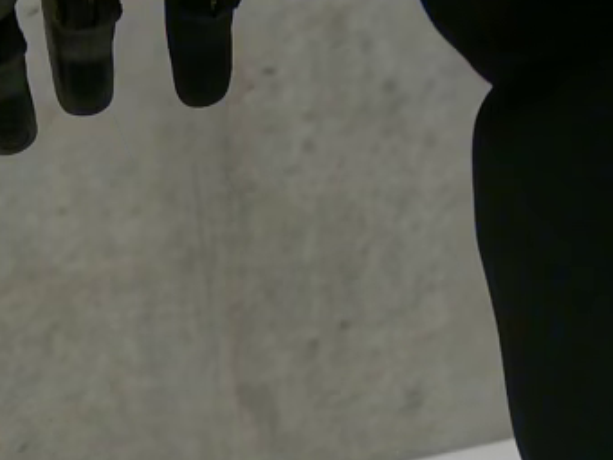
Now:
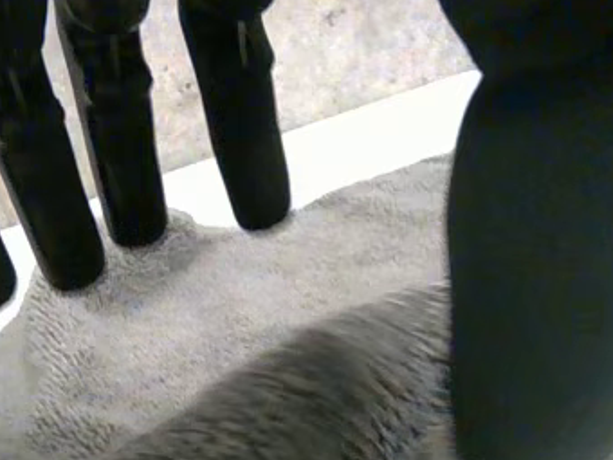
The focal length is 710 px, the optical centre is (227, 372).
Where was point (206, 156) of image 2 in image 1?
[419, 455]
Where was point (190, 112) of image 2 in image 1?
[412, 416]
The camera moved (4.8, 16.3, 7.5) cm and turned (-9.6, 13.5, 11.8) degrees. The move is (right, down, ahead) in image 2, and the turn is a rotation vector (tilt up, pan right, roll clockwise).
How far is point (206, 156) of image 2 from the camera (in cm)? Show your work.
Match in image 1: (419, 455)
Lens distortion: small
Corrected for the turn = (419, 455) rotated by (9.6, -13.5, -11.8) degrees = (248, 312)
Parallax in y = 312 - 156 = 156 px
Pixels from centre = 312 - 372 = -60 px
Depth = (focal length × move down - pixels from centre × move ahead) / parallax = (710 × 16.3 - (-60) × 7.5) / 156 = (11573 - (-450)) / 156 = 12023 / 156 = 77.1 cm
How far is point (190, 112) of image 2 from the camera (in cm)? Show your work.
Match in image 1: (412, 416)
Lens distortion: small
Corrected for the turn = (412, 416) rotated by (9.6, -13.5, -11.8) degrees = (235, 277)
Parallax in y = 277 - 112 = 165 px
Pixels from centre = 277 - 372 = -95 px
Depth = (focal length × move down - pixels from centre × move ahead) / parallax = (710 × 16.3 - (-95) × 7.5) / 165 = (11573 - (-712.5)) / 165 = 12285.5 / 165 = 74.5 cm
